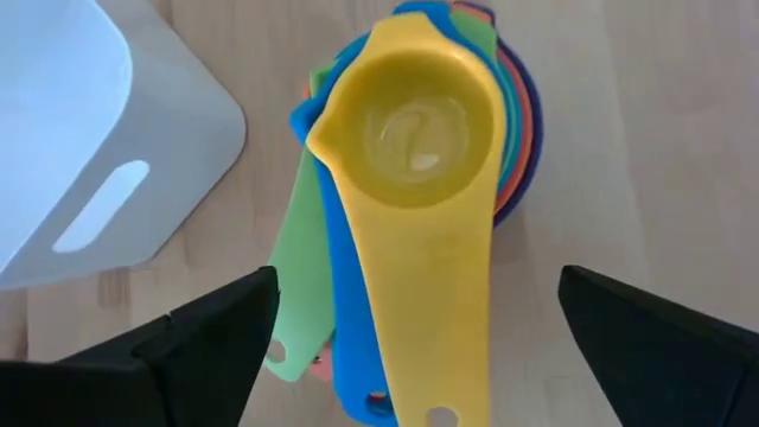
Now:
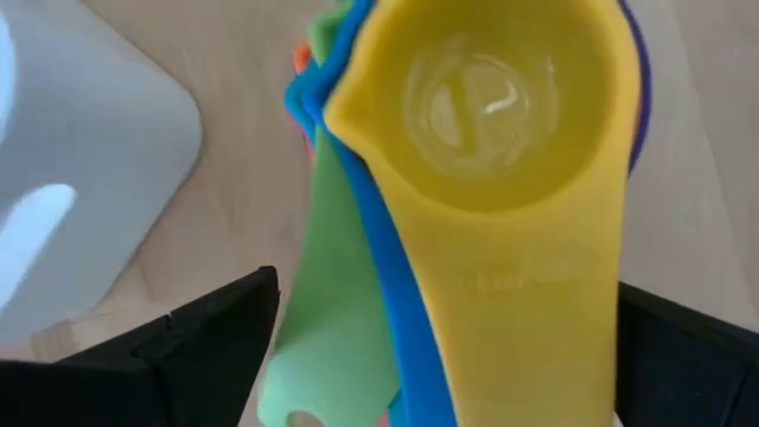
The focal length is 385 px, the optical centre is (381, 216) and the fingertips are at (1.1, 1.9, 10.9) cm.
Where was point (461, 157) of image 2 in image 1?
[404, 168]
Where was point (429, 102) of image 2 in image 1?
[385, 132]
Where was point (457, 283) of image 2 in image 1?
[378, 257]
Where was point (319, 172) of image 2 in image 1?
[301, 176]
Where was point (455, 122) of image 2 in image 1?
[403, 146]
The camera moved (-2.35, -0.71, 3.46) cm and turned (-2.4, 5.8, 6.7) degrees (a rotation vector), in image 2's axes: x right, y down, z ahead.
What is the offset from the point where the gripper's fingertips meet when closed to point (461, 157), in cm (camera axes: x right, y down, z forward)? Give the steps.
Match in image 1: (404, 168)
Lens distortion: small
Corrected for the turn = (404, 168) rotated by (2.4, -5.8, -6.7) degrees = (358, 151)
Disparity in x = 358 − 461 = -103 px
Pixels from centre = 358 − 381 = -23 px
Depth = (focal length × move right − pixels from centre × move ahead) / disparity = (385 × (-2.35) − (-23) × 3.46) / (-103) = (-904.75 − (-79.58)) / (-103) = -825.17 / (-103) = 8.0 cm
Right of the camera = (x − centre x) × depth / focal length = (461 − 381) × 8.0 / 385 = 1.7 cm
Down from the camera = (y − centre y) × depth / focal length = (157 − 216) × 8.0 / 385 = -1.2 cm
From the fingertips = (right, down, depth) − fingertips = (1.7, -1.2, 8.0) − (1.1, 1.9, 10.9) = (0.6, -3.1, -2.9) cm
If I closed now, would that point be between the fingertips? no
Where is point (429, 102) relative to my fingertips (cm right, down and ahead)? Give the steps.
Match in image 1: (385, 132)
Lens distortion: small
Corrected for the turn = (385, 132) rotated by (2.4, -5.8, -6.7) degrees = (335, 117)
Disparity in x = 335 − 429 = -94 px
Pixels from centre = 335 − 381 = -46 px
Depth = (focal length × move right − pixels from centre × move ahead) / disparity = (385 × (-2.35) − (-46) × 3.46) / (-94) = (-904.75 − (-159.16)) / (-94) = -745.59 / (-94) = 7.9 cm
Right of the camera = (x − centre x) × depth / focal length = (429 − 381) × 7.9 / 385 = 1.0 cm
Down from the camera = (y − centre y) × depth / focal length = (102 − 216) × 7.9 / 385 = -2.3 cm
From the fingertips = (right, down, depth) − fingertips = (1.0, -2.3, 7.9) − (1.1, 1.9, 10.9) = (-0.1, -4.2, -3.0) cm
If I closed now, would that point be between the fingertips? no
